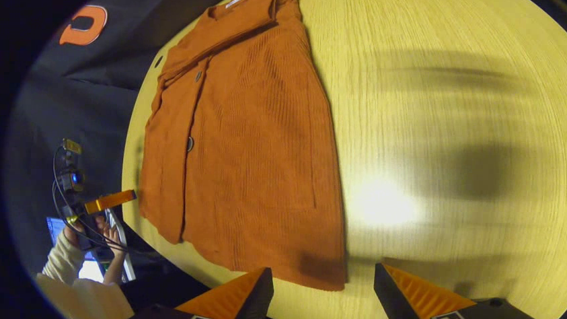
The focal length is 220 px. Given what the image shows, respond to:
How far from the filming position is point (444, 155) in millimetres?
118

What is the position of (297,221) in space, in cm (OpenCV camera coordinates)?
(1.1, 5.9, 17.3)

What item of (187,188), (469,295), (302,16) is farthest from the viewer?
(187,188)

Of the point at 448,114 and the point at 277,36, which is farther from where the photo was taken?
the point at 277,36

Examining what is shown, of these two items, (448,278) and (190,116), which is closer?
(448,278)

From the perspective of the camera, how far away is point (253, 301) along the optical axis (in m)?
0.093

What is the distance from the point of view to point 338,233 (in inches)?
5.95

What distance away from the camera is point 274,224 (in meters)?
0.187

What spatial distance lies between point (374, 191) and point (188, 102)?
313 mm

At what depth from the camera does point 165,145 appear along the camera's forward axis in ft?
1.173

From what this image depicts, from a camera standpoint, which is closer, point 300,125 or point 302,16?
point 300,125

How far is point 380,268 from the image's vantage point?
11.8 centimetres

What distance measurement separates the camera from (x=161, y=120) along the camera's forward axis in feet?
1.304

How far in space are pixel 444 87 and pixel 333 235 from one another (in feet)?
0.518

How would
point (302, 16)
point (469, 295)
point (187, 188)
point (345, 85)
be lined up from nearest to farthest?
point (469, 295) → point (345, 85) → point (302, 16) → point (187, 188)

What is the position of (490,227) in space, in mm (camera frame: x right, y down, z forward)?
(137, 49, 88)

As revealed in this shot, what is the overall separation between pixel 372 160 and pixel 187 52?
44.1cm

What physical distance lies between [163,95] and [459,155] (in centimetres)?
54.3

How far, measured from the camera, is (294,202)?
0.178 meters

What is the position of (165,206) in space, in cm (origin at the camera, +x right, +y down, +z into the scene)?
(-21.1, 8.5, 33.2)

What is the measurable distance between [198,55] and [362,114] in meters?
0.310

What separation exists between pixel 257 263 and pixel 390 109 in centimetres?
20.0

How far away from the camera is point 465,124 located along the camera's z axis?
0.110m
